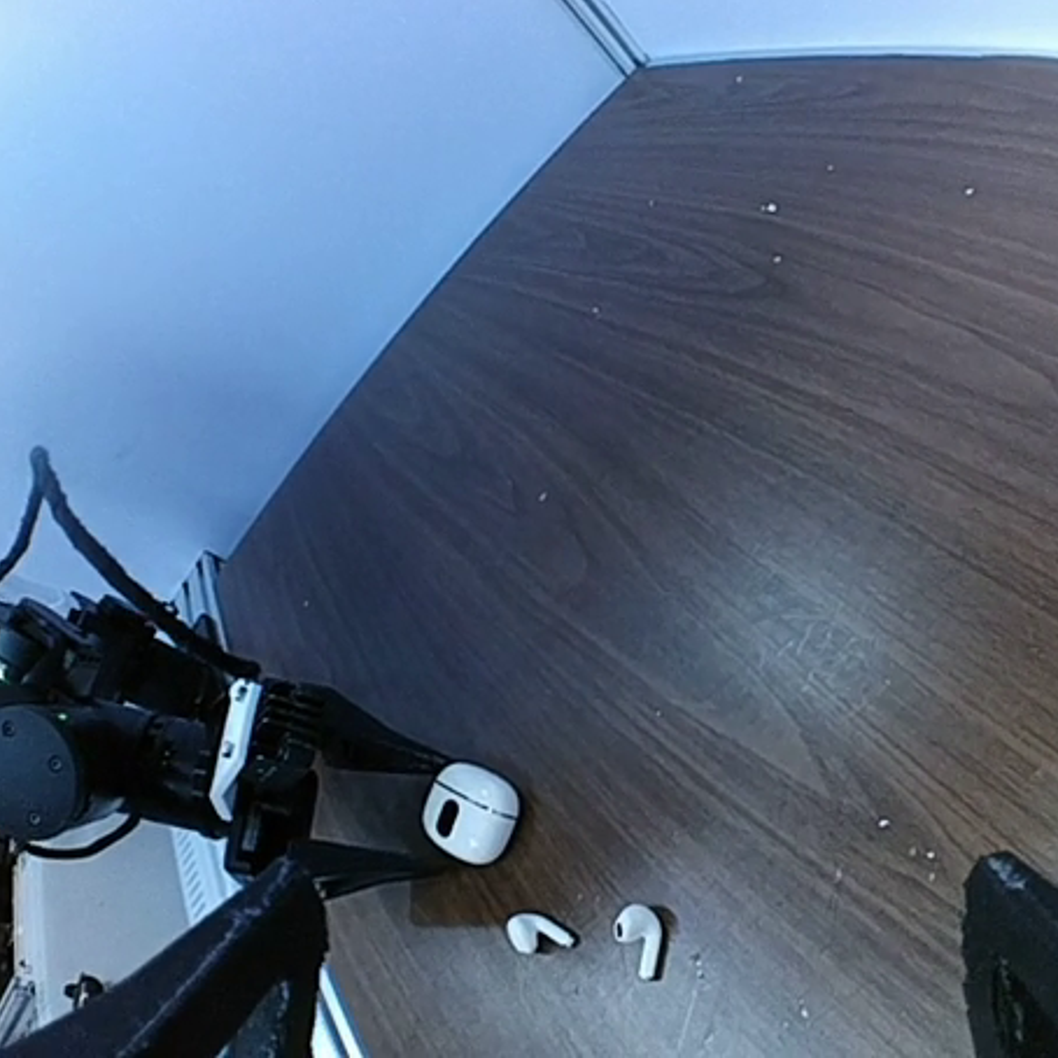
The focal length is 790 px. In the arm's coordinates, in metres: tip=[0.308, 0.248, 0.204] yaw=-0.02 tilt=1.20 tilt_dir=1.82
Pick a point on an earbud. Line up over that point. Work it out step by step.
Earbud: pixel (637, 924)
Going straight down, the gripper lands at: (967, 967)
Offset right in the picture ≈ -0.124 m
Offset up in the picture ≈ 0.035 m
Picture right, in the arm's axes = (cos(yaw), sin(yaw)) = (cos(-0.02), sin(-0.02)) = (1.000, -0.020)
Picture up, in the arm's axes = (-sin(yaw), cos(yaw)) = (0.020, 1.000)
Move = offset right × picture right + offset up × picture up = -0.124 × (1.000, -0.020) + 0.035 × (0.020, 1.000) = (-0.123, 0.037) m
New position = tip + move = (0.308, 0.248) + (-0.123, 0.037) = (0.185, 0.285) m
Distance to move = √((-0.123)² + 0.037²) = 0.128 m
Lined up already (within 0.02 m)? 0.128 ≥ 0.02, so no
